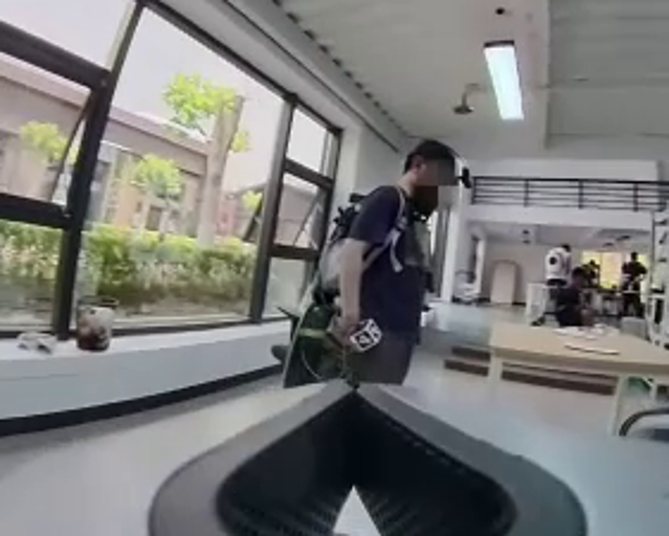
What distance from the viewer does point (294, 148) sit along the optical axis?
11.261 feet

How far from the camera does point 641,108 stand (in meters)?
2.70

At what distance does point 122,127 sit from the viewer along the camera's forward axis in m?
1.94

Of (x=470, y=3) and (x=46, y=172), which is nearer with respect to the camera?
(x=46, y=172)

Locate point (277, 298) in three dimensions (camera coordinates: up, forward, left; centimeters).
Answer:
(-31.2, 355.6, 56.5)

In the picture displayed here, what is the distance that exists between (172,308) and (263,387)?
951mm

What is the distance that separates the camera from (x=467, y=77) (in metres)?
2.91

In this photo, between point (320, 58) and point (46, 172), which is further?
point (320, 58)

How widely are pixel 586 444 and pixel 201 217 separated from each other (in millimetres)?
2624

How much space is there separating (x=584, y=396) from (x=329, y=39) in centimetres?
405.2

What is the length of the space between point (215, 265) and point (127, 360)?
1.08 meters

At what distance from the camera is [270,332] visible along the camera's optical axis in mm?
3100

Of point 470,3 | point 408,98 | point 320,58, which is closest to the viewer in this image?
point 470,3

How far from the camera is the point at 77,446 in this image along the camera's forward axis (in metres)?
1.55

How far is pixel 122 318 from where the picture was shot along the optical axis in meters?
2.20

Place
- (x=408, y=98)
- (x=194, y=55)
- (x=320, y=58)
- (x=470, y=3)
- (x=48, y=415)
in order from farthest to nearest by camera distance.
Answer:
(x=408, y=98) > (x=320, y=58) > (x=194, y=55) > (x=470, y=3) > (x=48, y=415)

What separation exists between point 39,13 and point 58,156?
806 millimetres

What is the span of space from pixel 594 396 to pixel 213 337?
3.47 metres

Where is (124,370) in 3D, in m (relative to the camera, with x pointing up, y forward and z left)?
(-0.626, 1.940, 1.213)

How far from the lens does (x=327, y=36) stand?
260.4 cm

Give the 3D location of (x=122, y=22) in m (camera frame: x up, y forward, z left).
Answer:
(1.465, 1.712, 1.340)

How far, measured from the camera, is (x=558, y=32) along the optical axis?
1985 millimetres

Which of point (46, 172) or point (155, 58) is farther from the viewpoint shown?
point (155, 58)
